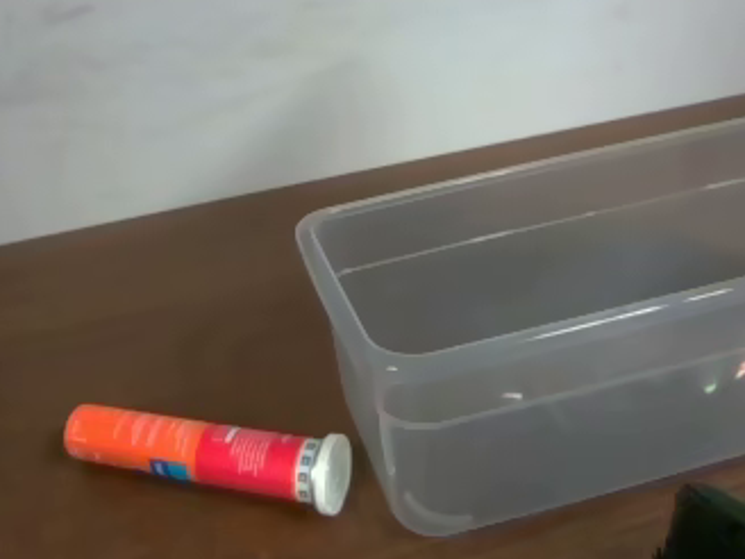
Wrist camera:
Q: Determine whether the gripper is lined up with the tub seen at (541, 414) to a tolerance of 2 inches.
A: No.
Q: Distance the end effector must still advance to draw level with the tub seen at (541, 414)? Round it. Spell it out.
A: Six inches.
